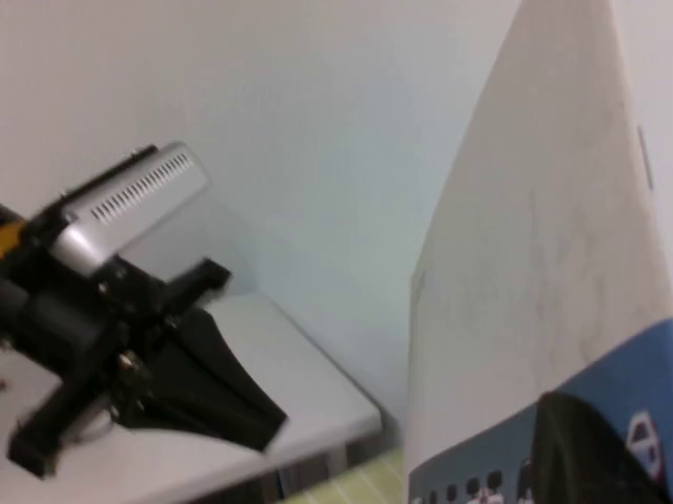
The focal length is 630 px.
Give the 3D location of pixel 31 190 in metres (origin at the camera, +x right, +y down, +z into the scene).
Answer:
(-0.484, -0.112, 1.044)

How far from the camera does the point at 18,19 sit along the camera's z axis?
93.3cm

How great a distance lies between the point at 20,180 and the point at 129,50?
0.947 feet

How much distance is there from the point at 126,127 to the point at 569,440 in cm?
100.0

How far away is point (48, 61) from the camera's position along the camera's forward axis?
3.141 ft

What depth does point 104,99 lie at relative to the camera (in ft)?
3.220

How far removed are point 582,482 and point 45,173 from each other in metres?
1.078

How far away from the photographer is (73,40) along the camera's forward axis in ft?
3.100

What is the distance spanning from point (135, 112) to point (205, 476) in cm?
57.6

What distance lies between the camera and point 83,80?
3.180 ft

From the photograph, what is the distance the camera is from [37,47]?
94.9 cm

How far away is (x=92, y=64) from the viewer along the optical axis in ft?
3.143

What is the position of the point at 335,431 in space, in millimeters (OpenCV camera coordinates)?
(10, 232, 857)

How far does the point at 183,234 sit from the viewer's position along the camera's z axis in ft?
3.625

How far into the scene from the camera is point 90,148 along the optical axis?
1022 mm

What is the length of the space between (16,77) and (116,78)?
0.156 meters

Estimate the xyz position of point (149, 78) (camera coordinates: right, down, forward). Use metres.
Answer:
(-0.267, -0.272, 0.957)

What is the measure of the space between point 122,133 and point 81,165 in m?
0.094
